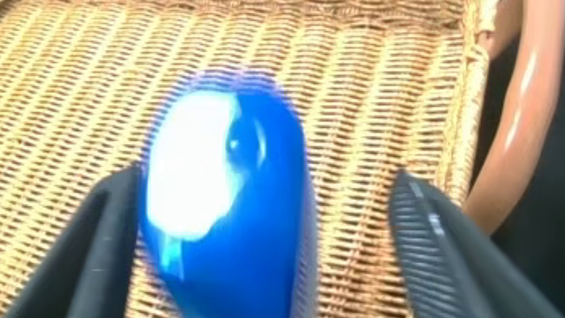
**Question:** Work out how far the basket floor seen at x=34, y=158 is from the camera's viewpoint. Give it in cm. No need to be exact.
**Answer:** 33

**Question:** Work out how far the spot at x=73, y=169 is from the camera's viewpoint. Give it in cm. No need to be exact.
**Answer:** 32

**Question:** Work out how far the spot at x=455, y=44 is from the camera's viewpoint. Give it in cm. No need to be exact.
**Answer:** 33

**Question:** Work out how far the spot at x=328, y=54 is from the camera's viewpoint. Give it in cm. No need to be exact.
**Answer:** 34

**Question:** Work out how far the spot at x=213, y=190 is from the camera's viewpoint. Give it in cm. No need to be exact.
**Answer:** 10

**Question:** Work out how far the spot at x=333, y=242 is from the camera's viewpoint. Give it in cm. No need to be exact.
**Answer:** 27

